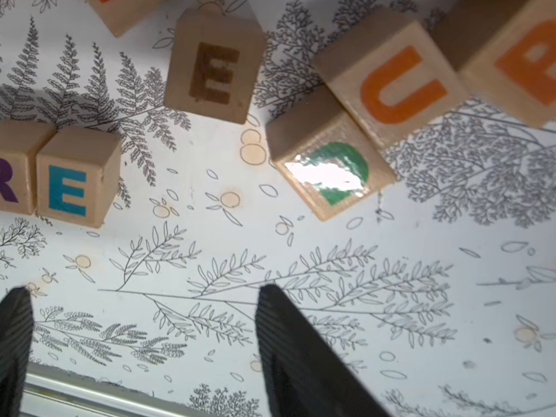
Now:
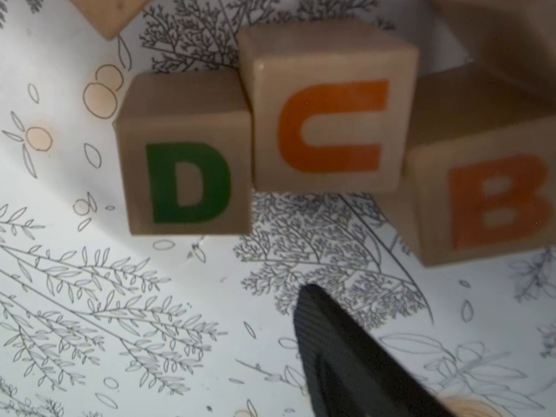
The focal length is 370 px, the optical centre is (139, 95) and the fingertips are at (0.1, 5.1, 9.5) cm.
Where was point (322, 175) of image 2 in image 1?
[414, 117]
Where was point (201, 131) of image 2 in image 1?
[324, 136]
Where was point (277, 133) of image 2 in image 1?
[368, 111]
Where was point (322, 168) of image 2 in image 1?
[411, 113]
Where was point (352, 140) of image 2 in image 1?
[416, 87]
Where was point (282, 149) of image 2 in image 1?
[377, 117]
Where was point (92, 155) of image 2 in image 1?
[268, 190]
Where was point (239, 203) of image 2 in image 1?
[377, 165]
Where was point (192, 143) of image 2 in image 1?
[324, 146]
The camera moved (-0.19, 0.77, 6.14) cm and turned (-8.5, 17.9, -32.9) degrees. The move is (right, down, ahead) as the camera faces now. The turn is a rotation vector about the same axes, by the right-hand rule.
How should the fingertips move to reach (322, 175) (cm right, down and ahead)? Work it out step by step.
Match in image 1: (414, 117)
Lens distortion: small
Corrected for the turn = (414, 117) rotated by (8.5, -17.9, 32.9) degrees = (235, 159)
Parallax in x = 235 − 322 = -87 px
Pixels from centre = 235 − 139 = 96 px
Depth = (focal length × move right − pixels from centre × move ahead) / parallax = (370 × (-0.19) − 96 × 6.14) / (-87) = (-70.3 − 589.44) / (-87) = -659.74 / (-87) = 7.6 cm
Right of the camera = (x − centre x) × depth / focal length = (322 − 139) × 7.6 / 370 = 3.8 cm
Down from the camera = (y − centre y) × depth / focal length = (175 − 95) × 7.6 / 370 = 1.6 cm
Offset = (right, down, depth) − fingertips = (3.8, 1.6, 7.6) − (0.1, 5.1, 9.5) = (3.7, -3.5, -1.9) cm
Between the fingers? no
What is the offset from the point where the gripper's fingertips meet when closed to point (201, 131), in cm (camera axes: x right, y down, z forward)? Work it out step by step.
Match in image 1: (324, 136)
Lens distortion: small, but non-square pixels can throw off triangulation
Estimated depth ≈ 7.9 cm
Right of the camera = (x − centre x) × depth / focal length = (201 − 139) × 7.9 / 370 = 1.3 cm
Down from the camera = (y − centre y) × depth / focal length = (131 − 95) × 7.9 / 370 = 0.8 cm
Offset = (right, down, depth) − fingertips = (1.3, 0.8, 7.9) − (0.1, 5.1, 9.5) = (1.2, -4.3, -1.6) cm
Between the fingers? no
